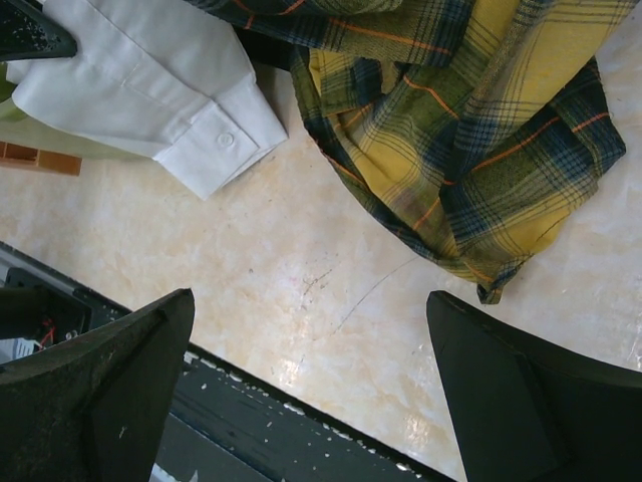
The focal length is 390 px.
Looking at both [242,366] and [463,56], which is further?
[242,366]

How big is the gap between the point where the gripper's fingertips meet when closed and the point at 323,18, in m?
0.143

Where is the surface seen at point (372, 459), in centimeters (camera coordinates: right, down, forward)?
(3.7, 15.4, 28.0)

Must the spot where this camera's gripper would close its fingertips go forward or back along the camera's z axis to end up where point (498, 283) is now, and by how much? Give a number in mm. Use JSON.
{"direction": "forward", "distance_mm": 68}

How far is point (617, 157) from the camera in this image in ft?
0.691

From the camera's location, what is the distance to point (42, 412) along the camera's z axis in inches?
2.60

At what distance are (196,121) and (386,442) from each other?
27.1 centimetres

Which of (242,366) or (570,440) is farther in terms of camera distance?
(242,366)

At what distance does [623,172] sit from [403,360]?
178 mm

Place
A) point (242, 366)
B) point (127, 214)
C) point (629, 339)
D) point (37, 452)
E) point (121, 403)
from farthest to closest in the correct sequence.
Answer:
point (127, 214) > point (242, 366) > point (629, 339) > point (121, 403) > point (37, 452)

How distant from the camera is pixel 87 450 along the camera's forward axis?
0.261 ft

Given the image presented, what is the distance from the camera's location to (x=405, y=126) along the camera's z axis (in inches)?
10.37

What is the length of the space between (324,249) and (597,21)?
0.699 ft

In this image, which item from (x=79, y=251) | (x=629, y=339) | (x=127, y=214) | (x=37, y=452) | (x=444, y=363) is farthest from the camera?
(x=79, y=251)

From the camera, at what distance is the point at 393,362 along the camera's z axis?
0.281m

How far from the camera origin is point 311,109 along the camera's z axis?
31.9cm

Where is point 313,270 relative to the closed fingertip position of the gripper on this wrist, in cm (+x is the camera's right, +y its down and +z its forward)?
(-0.2, 0.1, 17.0)

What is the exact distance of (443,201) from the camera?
23.1 cm

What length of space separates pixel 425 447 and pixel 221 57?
299 millimetres

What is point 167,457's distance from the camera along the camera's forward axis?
373 millimetres

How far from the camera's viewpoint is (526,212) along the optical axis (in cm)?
22.1

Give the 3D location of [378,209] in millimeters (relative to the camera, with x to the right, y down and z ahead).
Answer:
(42, -25, 284)

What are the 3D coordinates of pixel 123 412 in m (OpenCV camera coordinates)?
(-0.048, 0.041, 0.095)

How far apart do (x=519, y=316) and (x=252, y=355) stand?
8.43 inches

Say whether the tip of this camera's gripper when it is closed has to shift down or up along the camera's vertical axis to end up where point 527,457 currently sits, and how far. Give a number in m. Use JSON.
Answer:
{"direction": "down", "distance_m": 0.024}

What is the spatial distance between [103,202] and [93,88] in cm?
26.3
